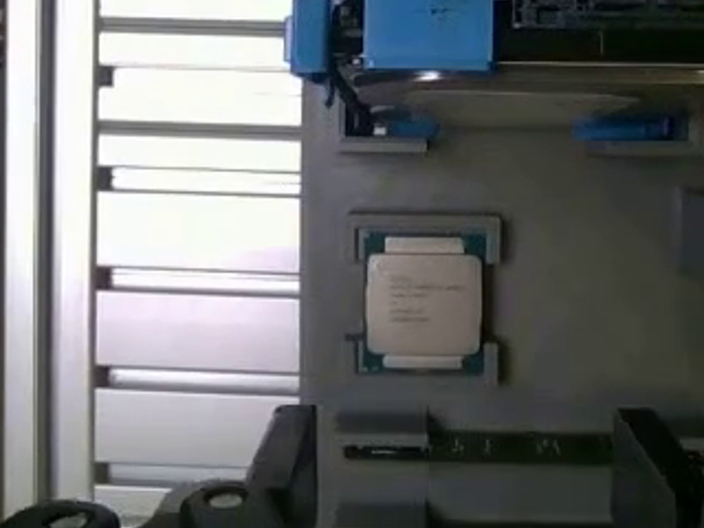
Question: Which is the more distant of the surface at x=434, y=386 and the surface at x=357, y=9?
Answer: the surface at x=434, y=386

Question: Find the distance between the surface at x=337, y=397 and the camera.
Answer: 33.8cm

Question: Determine whether the surface at x=504, y=27 or the surface at x=9, y=5 is closer to the camera.
Answer: the surface at x=504, y=27

Question: Does the surface at x=452, y=227 sit beyond the 10cm mark from the camera? True or false?
Answer: true

Question: is the surface at x=672, y=161 further away than 20cm from cam
True or false?
Answer: true

Question: how far between the surface at x=672, y=161 and the surface at x=337, y=397
Answer: 15.5cm

